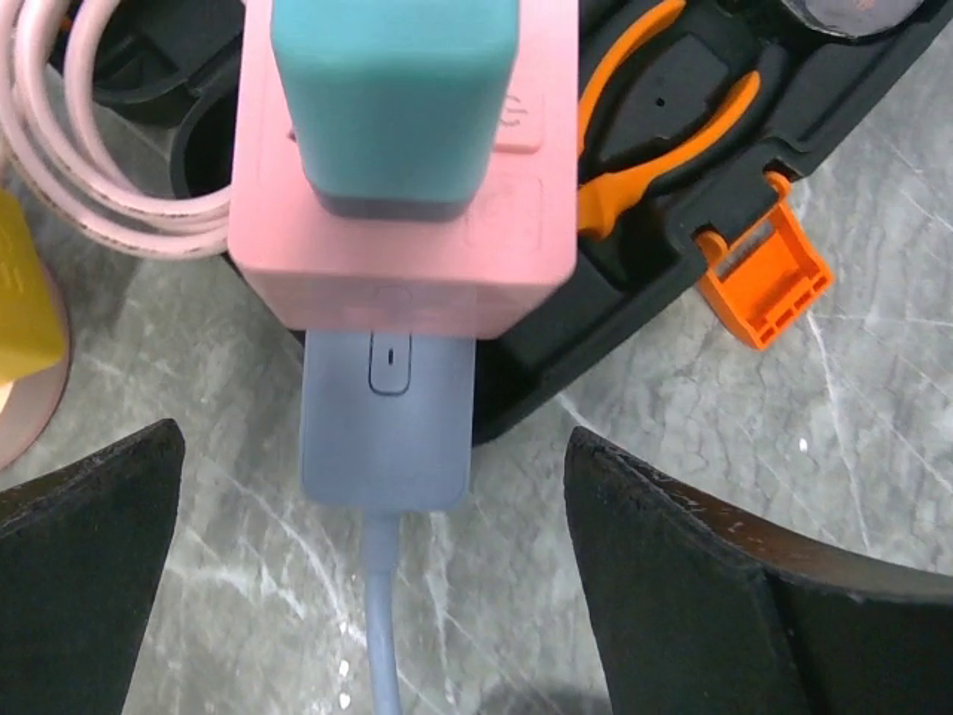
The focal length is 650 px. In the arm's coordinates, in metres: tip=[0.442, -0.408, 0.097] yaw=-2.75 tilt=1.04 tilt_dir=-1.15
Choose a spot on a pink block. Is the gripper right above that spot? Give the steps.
Pink block: pixel (359, 276)
Spot straight below the gripper: (376, 438)
Error right in the image ≈ 0.000 m
Error up in the image ≈ 0.025 m
Image right, in the arm's axes = (cos(yaw), sin(yaw)) = (cos(-2.75), sin(-2.75)) = (-0.924, -0.382)
Image up, in the arm's axes = (-sin(yaw), cos(yaw)) = (0.382, -0.924)
Move = error right · image right + error up · image up = 0.000 · (-0.924, -0.382) + 0.025 · (0.382, -0.924) = (0.010, -0.023) m
Target = tip + move = (0.442, -0.408) + (0.010, -0.023) = (0.452, -0.431) m
Length of the move = √(0.010² + (-0.023)²) = 0.025 m
Lined up (within 0.02 m)? 0.025 ≥ 0.02, so no
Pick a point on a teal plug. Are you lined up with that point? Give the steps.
Teal plug: pixel (393, 66)
Spot straight below the gripper: (376, 438)
Error right in the image ≈ 0.009 m
Error up in the image ≈ 0.034 m
Image right, in the arm's axes = (cos(yaw), sin(yaw)) = (cos(-2.75), sin(-2.75)) = (-0.924, -0.382)
Image up, in the arm's axes = (-sin(yaw), cos(yaw)) = (0.382, -0.924)
Move = error right · image right + error up · image up = 0.009 · (-0.924, -0.382) + 0.034 · (0.382, -0.924) = (0.005, -0.035) m
Target = tip + move = (0.442, -0.408) + (0.005, -0.035) = (0.447, -0.443) m
Length of the move = √(0.005² + (-0.035)²) = 0.035 m
Lined up (within 0.02 m)? 0.035 ≥ 0.02, so no
